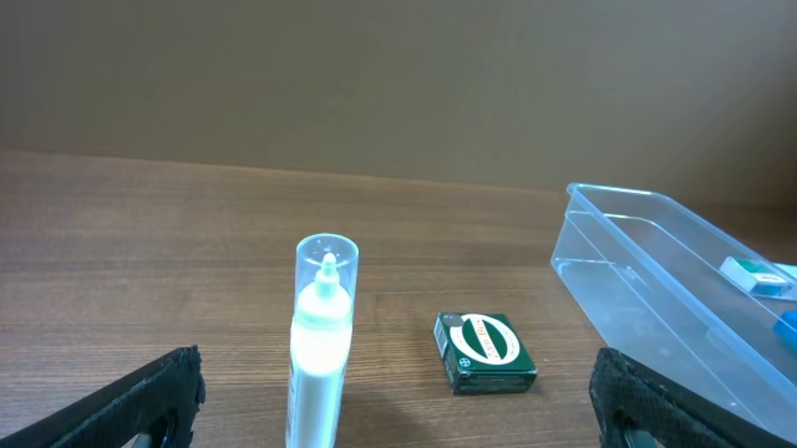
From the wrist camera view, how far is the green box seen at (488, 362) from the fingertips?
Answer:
22.7 cm
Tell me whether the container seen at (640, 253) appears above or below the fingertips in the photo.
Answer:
above
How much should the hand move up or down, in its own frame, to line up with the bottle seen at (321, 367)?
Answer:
6.4 cm down
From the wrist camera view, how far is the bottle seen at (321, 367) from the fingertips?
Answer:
9.6 cm
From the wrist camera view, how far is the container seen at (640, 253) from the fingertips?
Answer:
30.8 cm
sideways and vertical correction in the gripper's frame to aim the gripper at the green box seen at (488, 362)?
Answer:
6.7 cm right, 15.2 cm down
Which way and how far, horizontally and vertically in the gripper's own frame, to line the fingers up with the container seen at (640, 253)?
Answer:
19.8 cm right, 9.4 cm down
